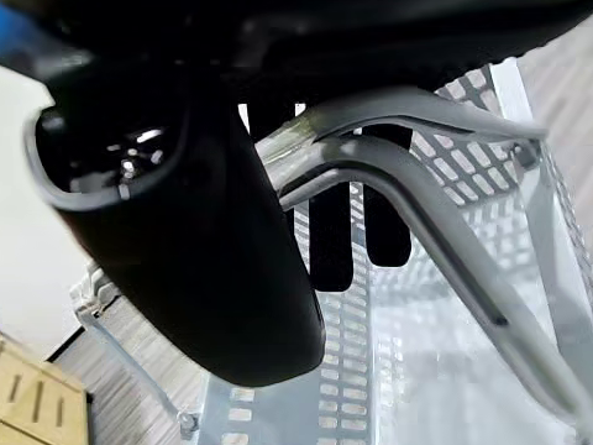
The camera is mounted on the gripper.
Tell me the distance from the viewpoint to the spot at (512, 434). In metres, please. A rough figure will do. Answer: approx. 0.27 metres
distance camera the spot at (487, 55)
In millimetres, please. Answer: approx. 62 millimetres
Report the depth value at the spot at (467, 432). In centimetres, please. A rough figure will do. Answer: approx. 29 centimetres
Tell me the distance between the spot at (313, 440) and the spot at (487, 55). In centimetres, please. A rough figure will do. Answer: approx. 29 centimetres
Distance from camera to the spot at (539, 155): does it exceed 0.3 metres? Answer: no
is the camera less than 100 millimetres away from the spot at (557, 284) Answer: no
